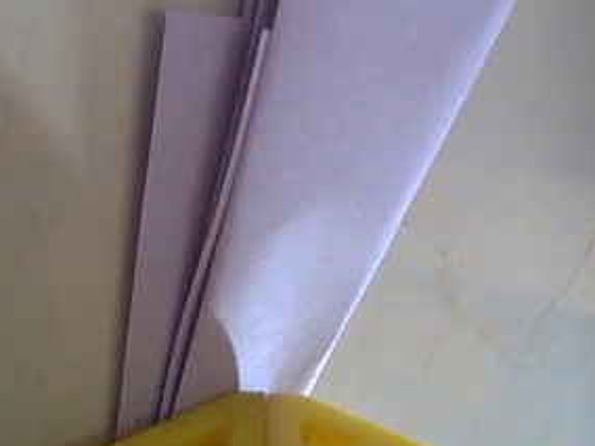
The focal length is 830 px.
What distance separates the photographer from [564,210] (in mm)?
164

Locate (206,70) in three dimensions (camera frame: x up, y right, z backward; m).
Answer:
(0.015, -0.009, -0.082)

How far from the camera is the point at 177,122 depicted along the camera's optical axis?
81mm

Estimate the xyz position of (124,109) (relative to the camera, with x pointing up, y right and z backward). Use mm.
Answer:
(11, -16, -75)

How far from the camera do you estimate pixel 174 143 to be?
81 millimetres

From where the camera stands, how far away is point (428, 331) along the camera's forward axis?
13.1 centimetres

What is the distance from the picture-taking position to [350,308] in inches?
4.24

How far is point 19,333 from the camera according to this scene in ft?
0.238

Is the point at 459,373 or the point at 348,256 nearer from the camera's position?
the point at 348,256

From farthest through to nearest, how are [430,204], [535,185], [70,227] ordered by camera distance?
[535,185]
[430,204]
[70,227]

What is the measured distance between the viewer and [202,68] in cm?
8.1

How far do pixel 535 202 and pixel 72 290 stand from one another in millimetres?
100

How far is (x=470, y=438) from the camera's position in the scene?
15.2cm

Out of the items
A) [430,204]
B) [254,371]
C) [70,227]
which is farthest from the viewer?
[430,204]

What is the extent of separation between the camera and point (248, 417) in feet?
0.284

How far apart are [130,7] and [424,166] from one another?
0.054m

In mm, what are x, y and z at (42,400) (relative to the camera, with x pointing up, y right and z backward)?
(-16, -23, -76)

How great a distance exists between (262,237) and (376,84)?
25 mm

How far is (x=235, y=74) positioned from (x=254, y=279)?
2.3 cm

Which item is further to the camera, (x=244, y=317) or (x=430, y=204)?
(x=430, y=204)
